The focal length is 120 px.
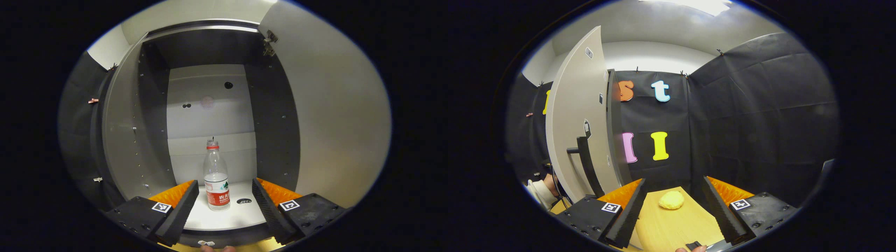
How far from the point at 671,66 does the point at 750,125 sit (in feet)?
3.46

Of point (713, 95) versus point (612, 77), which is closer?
point (612, 77)

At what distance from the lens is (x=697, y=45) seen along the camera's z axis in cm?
121.3

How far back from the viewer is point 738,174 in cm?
55.3

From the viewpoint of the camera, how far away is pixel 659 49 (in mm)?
1073

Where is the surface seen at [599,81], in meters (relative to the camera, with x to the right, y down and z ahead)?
(-0.227, -0.168, 0.263)

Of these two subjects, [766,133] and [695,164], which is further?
[695,164]

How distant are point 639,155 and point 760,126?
87.2 centimetres

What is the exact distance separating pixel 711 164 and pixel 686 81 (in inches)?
36.34

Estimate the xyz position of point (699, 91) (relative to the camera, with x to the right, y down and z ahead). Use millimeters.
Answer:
(224, -357, 880)

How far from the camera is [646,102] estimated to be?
0.91 m

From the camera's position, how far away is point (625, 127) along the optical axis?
0.84 m

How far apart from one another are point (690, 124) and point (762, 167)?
72.7cm

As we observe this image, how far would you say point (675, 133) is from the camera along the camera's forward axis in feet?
3.21

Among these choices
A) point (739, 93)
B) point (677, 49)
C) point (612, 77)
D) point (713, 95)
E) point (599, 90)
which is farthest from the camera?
point (677, 49)

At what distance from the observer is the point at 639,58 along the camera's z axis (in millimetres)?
973

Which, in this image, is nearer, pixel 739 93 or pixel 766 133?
pixel 766 133

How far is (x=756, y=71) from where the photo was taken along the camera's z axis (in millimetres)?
407

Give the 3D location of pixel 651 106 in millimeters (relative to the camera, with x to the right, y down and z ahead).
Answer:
(-182, -221, 924)

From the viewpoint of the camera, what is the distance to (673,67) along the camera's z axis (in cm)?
107.7

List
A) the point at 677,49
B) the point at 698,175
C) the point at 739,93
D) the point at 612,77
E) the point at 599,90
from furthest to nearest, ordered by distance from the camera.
the point at 677,49
the point at 698,175
the point at 739,93
the point at 612,77
the point at 599,90

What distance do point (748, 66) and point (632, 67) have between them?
103.8cm

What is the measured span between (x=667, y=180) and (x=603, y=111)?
34.48 inches
